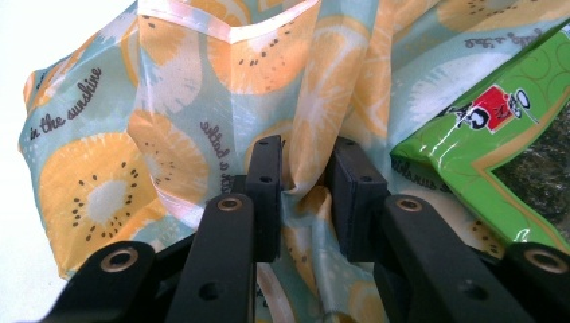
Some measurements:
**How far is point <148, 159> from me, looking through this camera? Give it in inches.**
Maybe 3.2 inches.

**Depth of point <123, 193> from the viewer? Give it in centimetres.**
It's roughly 9.1 centimetres from the lens.

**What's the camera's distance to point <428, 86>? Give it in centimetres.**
Roughly 9.5 centimetres from the viewpoint.

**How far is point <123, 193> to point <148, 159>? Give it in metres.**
About 0.019 metres, straight-line.

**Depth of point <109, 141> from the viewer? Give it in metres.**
Roughly 0.092 metres.

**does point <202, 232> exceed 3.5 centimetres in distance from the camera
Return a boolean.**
True

